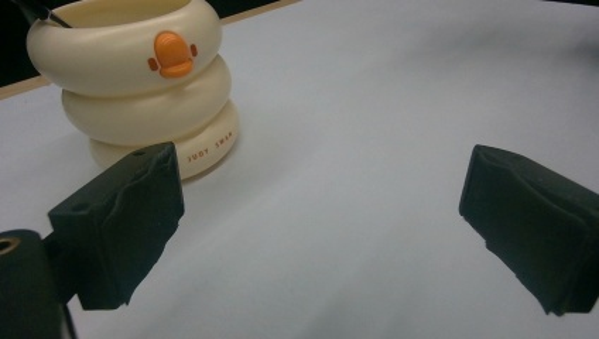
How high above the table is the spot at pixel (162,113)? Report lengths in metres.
0.054
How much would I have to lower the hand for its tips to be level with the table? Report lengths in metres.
0.072
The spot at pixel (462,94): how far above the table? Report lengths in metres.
0.000
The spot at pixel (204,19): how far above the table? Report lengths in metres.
0.093
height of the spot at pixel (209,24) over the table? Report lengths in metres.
0.090
